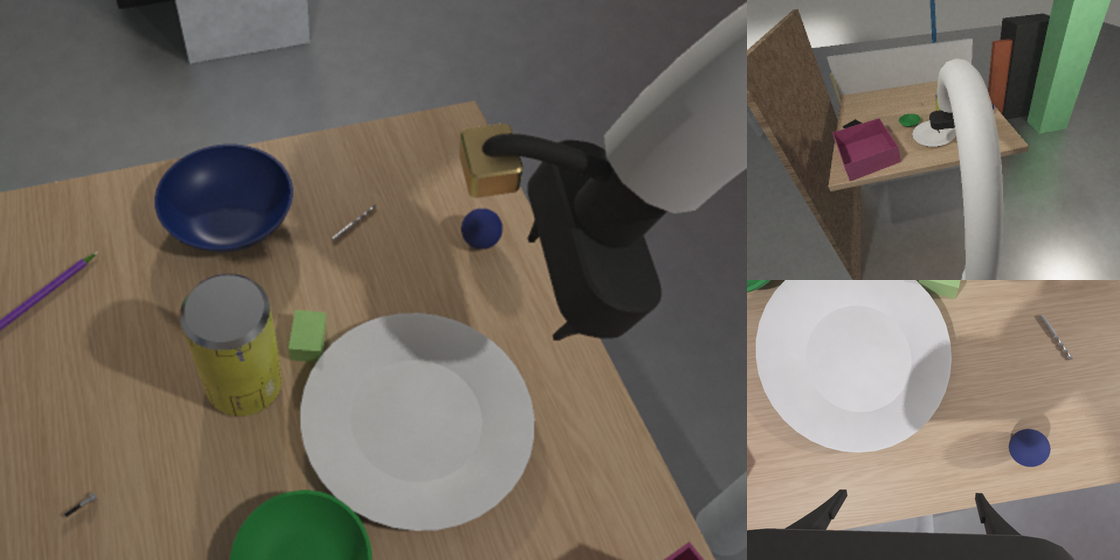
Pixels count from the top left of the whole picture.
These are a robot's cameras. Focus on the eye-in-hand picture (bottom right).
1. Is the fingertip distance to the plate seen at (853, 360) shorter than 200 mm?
Yes
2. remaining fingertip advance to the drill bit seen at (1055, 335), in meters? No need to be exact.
0.13 m
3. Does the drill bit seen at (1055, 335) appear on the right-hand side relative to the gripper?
Yes
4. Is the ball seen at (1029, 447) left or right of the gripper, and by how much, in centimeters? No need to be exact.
Right by 11 cm
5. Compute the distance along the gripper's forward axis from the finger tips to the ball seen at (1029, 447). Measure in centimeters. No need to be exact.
6 cm
